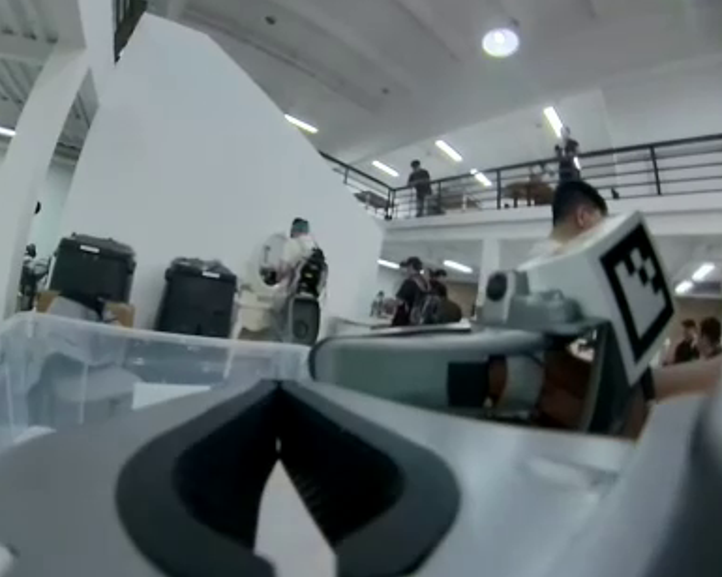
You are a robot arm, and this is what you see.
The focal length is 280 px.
- Euclidean distance the bin at [25, 377] to the spot at [167, 30] (feet): 11.7
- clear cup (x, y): no clear cup visible
- nearest to cam (the spot at [514, 126]|the spot at [77, 6]): spot at [77, 6]
